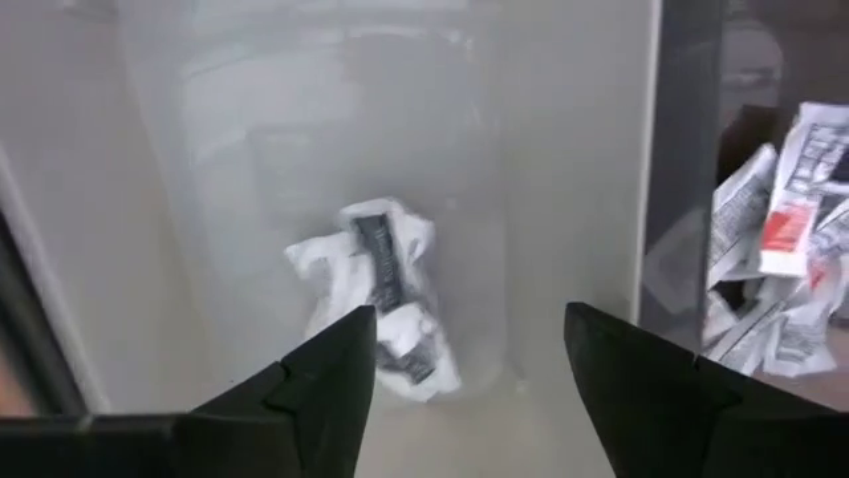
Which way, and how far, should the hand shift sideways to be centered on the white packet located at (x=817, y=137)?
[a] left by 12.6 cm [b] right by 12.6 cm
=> [b] right by 12.6 cm
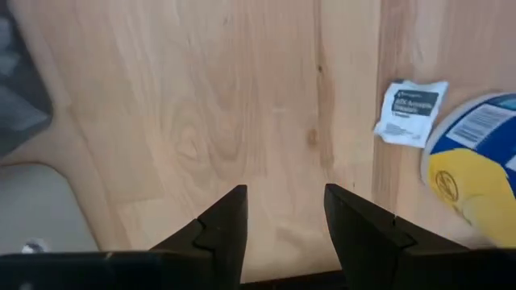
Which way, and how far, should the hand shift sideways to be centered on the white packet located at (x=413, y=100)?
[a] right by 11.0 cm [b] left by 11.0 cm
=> [a] right by 11.0 cm
